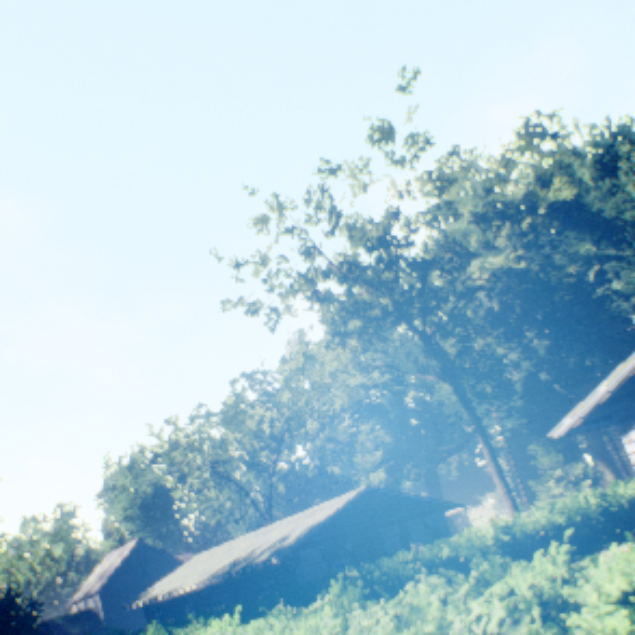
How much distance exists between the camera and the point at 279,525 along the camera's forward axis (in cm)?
3861

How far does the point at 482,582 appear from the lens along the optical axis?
709cm

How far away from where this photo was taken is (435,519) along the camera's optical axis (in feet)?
120

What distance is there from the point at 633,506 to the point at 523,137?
20.0 meters

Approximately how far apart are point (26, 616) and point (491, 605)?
2441cm

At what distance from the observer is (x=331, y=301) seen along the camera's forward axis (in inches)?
1611

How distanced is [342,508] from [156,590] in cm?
1773

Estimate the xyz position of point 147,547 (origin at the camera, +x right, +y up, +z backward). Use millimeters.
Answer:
(-18177, -24930, -71033)

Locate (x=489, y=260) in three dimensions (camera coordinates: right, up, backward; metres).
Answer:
(16.22, 4.91, -67.21)

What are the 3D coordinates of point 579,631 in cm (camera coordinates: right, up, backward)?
(193, -234, -491)

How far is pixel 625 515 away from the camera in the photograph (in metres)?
33.3

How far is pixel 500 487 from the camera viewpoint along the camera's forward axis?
40.0 meters

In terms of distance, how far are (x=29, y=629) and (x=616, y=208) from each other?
58708 mm

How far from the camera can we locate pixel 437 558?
84.5 ft

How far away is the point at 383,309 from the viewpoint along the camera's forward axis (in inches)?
1580

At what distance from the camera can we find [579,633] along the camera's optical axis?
4894mm
